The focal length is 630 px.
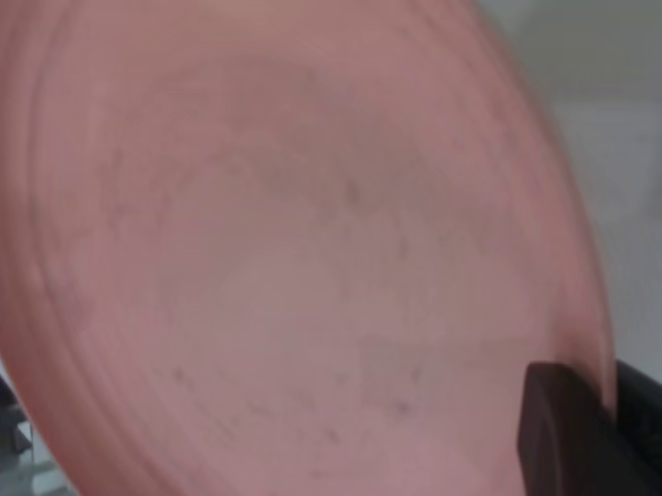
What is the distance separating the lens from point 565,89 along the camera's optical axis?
170mm

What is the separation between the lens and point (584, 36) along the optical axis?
0.16m

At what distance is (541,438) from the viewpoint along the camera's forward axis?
10.0cm

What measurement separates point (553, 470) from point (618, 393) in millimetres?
31

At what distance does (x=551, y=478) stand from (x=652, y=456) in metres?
0.03

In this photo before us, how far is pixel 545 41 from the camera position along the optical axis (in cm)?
17.2

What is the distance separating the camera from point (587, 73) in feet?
0.54

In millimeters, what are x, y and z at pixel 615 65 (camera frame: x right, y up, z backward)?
(73, 47, -159)

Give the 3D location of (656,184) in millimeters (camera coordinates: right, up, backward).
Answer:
(81, 17, -156)

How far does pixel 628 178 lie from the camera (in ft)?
0.53

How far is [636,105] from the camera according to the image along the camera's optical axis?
0.515 feet

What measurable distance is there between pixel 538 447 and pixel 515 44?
121mm

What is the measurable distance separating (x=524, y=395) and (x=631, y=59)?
9.3 cm

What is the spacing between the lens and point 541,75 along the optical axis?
17.5 centimetres

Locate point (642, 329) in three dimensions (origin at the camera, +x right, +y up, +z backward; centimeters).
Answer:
(8.2, -2.0, -16.4)

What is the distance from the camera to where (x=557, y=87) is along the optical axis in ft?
0.56
